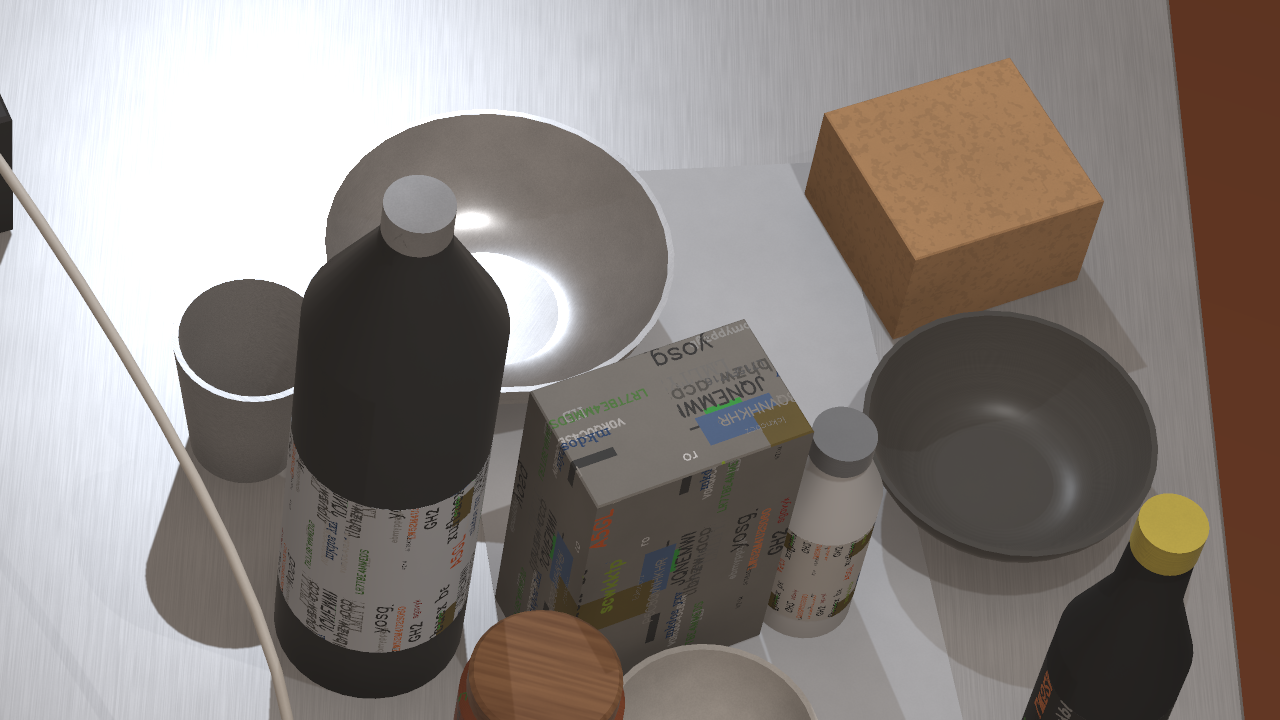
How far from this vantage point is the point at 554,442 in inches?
68.80

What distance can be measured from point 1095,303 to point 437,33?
0.367 meters

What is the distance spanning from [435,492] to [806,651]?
251 millimetres

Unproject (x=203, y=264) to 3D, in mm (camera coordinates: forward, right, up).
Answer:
(1985, -215, 47)

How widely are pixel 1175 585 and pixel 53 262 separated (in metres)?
0.602

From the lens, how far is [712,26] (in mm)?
2117

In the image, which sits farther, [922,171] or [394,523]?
[922,171]

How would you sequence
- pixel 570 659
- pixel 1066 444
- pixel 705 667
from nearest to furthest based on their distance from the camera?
pixel 570 659 < pixel 705 667 < pixel 1066 444

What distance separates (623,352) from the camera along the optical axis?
1.917 metres

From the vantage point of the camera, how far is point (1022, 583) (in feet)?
6.338

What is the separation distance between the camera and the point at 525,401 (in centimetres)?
191.3

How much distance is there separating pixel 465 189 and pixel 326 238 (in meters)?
0.098

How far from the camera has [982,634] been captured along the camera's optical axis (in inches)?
75.26

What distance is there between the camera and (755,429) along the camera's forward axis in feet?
5.768

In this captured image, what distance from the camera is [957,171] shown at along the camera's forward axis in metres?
1.991

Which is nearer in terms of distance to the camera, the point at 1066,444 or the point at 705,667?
the point at 705,667

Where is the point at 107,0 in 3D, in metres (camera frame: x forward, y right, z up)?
(2.077, -0.274, 0.185)
